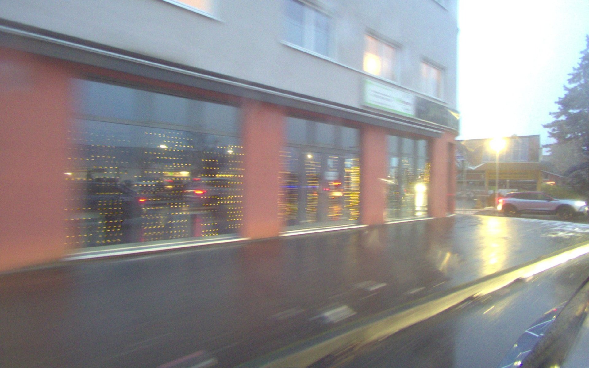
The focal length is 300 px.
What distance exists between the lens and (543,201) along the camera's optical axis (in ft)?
56.2

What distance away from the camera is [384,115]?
8976 mm

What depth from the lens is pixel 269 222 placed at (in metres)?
6.84

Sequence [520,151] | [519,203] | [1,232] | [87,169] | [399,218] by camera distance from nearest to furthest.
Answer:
[1,232], [87,169], [399,218], [519,203], [520,151]

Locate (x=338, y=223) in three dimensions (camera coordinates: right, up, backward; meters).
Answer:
(1.32, -1.15, -8.42)

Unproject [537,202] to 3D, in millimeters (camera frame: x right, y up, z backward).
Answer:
(14020, -1213, -17328)

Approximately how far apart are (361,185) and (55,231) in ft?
23.6

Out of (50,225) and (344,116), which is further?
(344,116)

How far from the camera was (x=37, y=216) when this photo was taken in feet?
14.5

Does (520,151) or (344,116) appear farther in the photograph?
(520,151)

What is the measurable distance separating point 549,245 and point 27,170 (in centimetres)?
982

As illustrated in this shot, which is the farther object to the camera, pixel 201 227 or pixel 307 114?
pixel 307 114

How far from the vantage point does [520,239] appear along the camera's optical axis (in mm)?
7187

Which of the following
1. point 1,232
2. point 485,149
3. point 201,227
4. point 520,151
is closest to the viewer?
point 1,232

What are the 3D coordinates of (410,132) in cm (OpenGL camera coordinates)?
(405, 158, -1031)

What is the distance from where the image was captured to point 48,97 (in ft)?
14.7

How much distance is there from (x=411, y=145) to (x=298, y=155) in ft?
16.3

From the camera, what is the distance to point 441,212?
11628 millimetres

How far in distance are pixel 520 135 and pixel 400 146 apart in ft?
176

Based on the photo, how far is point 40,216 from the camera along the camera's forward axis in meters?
4.43

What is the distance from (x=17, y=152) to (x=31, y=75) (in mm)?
1085

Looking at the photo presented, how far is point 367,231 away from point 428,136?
473 cm

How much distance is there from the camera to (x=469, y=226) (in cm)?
929
